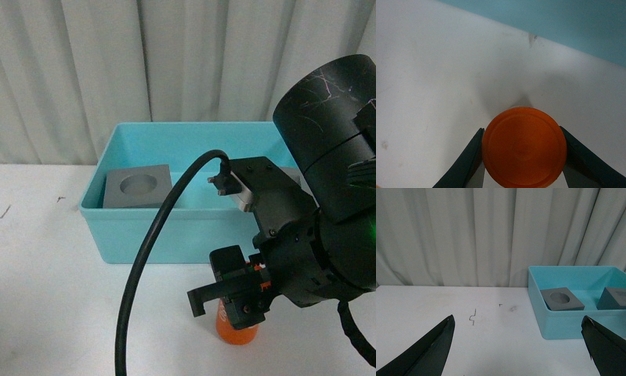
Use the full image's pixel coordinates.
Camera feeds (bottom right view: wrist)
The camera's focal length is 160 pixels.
### In three-dimensional space, how far apart are the box at [559, 325] and the spot at [515, 310], in centimeters?
15.8cm

### How far would I have to move to get from the spot at [517, 329] to the spot at [534, 320] in a straight line, in centimeters?
6.4cm

### i need the depth for the spot at [521, 224]
Measure in centimeters.
45.3cm

### Which of the spot at [519, 348] and the spot at [515, 310] is the camera farther from?
the spot at [515, 310]

### How far from the spot at [521, 224] is the spot at [519, 348], in centimeters?
34.0cm

### From where this photo was taken, how far away is the box at [559, 325], in centimeters?
36.6cm

### Quick one: depth of the spot at [517, 234], in centimeters?
47.2cm

### Distance of the spot at [517, 329] from the lens, in centimeters?
42.5cm

